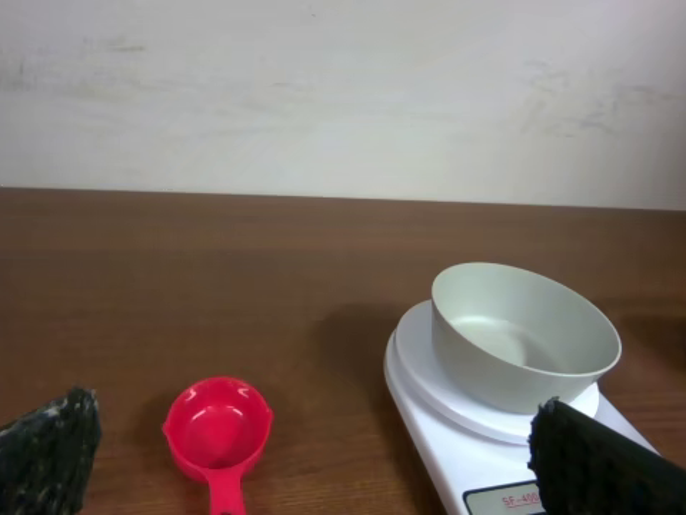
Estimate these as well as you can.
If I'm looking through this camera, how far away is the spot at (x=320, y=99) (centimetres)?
58.7cm.
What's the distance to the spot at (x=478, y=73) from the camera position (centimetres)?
62.2cm or so.
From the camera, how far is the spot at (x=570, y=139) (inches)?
Roughly 27.9in from the viewpoint.
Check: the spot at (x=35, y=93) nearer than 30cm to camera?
Nope.
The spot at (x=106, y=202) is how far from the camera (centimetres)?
Estimated at 53.9cm.
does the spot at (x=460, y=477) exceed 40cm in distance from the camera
Nope.
